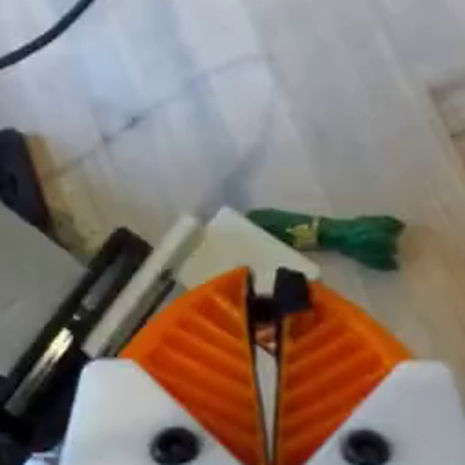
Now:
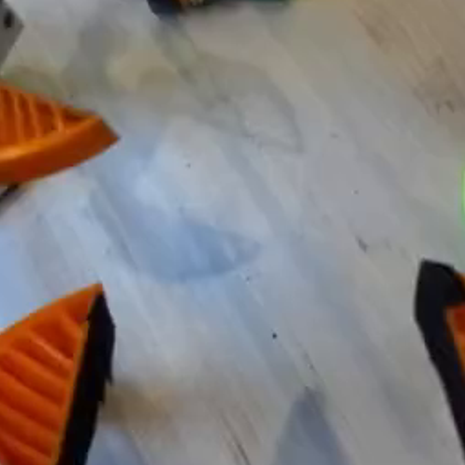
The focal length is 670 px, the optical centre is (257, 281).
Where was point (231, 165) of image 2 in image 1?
hidden
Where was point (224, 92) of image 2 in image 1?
hidden
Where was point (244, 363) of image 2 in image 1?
out of view
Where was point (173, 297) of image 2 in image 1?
out of view
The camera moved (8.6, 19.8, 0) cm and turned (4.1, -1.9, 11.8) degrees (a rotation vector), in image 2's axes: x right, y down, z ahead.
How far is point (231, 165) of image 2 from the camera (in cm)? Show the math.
Same point in image 1: hidden, so can't triangulate
Estimated depth ≈ 44.3 cm
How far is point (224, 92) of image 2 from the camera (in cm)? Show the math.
Same point in image 1: hidden, so can't triangulate
Estimated depth ≈ 45.7 cm
